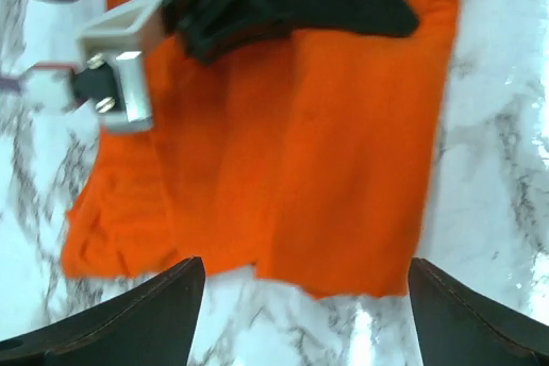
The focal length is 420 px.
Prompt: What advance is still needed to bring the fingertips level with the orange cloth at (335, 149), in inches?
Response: 3.2

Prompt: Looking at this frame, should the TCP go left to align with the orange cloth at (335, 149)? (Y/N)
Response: N

